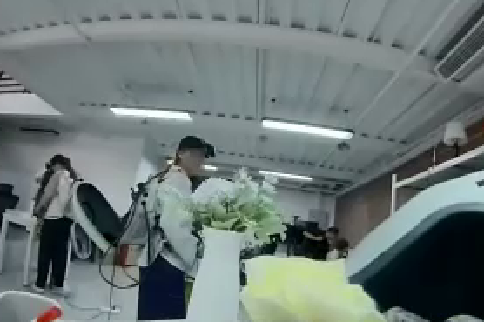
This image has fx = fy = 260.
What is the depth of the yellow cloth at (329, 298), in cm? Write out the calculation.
Actual span ≈ 4.6 cm
Opposite edges: (247, 282), (377, 308)
Span in pixels = √((377 − 247)² + (308 − 282)²) = 133 px
Distance from the camera = focal length × actual span / span in pixels = 260 × 4.6 / 133 = 9.0 cm
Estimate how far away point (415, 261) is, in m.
0.114
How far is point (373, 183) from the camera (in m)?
5.263
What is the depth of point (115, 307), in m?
2.654
